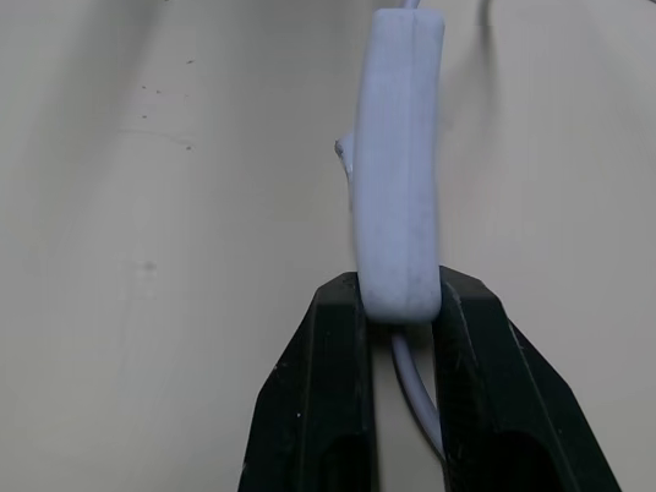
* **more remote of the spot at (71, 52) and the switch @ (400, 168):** spot at (71, 52)
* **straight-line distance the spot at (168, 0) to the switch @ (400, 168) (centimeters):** 12.1
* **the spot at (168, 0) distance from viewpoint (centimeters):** 16.1
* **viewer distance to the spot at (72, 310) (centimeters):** 10.4
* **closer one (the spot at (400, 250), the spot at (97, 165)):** spot at (400, 250)
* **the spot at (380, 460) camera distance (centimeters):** 8.8
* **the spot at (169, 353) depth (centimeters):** 10.0
